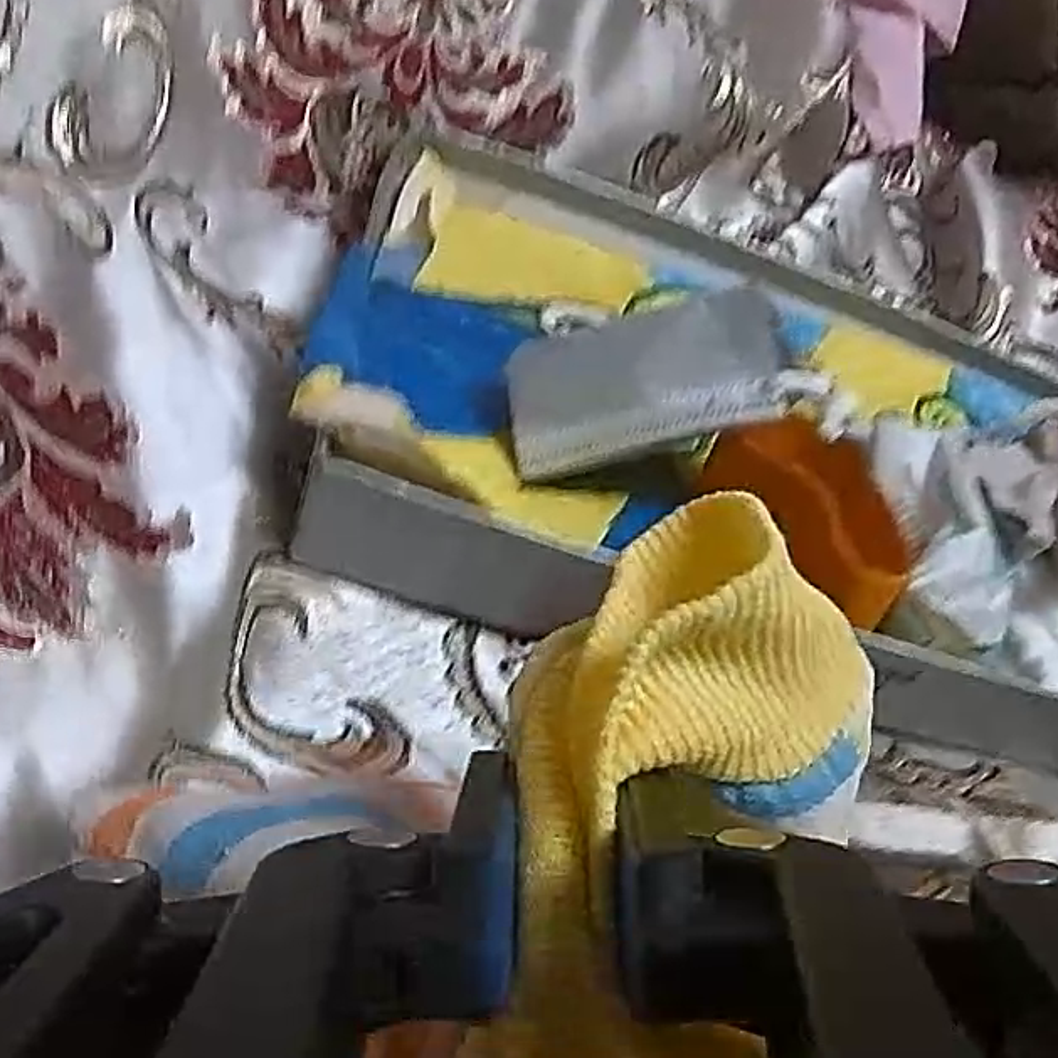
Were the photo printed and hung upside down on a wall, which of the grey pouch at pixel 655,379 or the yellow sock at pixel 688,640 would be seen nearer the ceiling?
The yellow sock
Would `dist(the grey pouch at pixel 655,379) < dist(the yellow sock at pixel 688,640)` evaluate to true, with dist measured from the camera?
No
